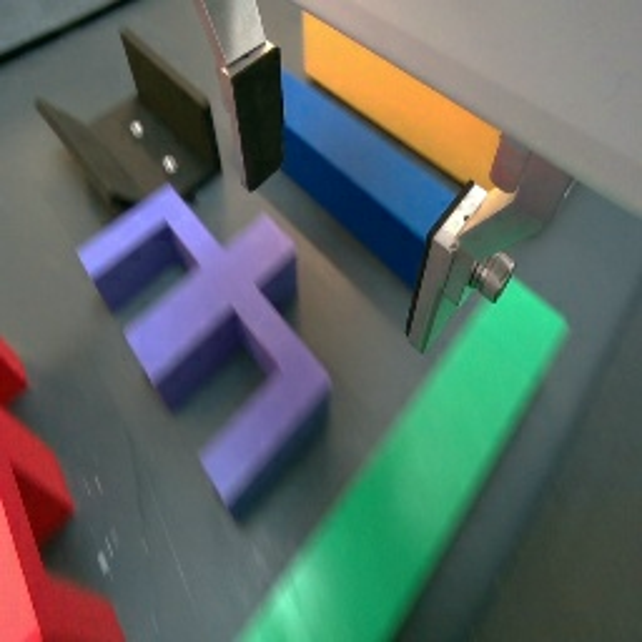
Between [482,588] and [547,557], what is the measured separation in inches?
1.23

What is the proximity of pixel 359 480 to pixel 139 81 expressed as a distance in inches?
12.62

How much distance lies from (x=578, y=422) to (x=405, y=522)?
0.395 ft

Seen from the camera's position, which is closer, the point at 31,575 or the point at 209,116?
the point at 31,575

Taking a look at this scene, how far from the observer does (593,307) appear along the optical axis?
25.1 centimetres

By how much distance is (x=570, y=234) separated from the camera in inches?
10.98

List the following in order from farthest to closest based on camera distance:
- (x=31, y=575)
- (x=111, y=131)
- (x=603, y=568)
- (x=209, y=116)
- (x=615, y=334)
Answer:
(x=111, y=131) > (x=209, y=116) > (x=615, y=334) > (x=603, y=568) > (x=31, y=575)

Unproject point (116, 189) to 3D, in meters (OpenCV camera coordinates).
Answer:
(-0.133, -0.066, 0.261)

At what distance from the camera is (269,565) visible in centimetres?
18.8

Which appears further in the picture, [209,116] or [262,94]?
[209,116]

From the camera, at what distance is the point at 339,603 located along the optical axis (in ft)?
0.487

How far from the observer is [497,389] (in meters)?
0.186

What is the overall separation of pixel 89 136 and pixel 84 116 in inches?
2.16

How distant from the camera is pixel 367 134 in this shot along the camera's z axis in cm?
27.4

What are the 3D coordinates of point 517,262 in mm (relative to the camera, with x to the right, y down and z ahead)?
(141, -30, 268)

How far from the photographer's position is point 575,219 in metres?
0.286

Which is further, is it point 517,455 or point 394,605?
point 517,455

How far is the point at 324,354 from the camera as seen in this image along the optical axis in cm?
23.9

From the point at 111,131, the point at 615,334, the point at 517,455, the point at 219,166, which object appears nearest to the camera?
the point at 517,455

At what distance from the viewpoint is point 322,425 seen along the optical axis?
0.219 m

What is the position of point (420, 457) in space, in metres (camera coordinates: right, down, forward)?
(0.047, 0.045, 0.173)

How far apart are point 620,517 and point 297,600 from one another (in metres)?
0.136

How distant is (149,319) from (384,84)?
226 millimetres
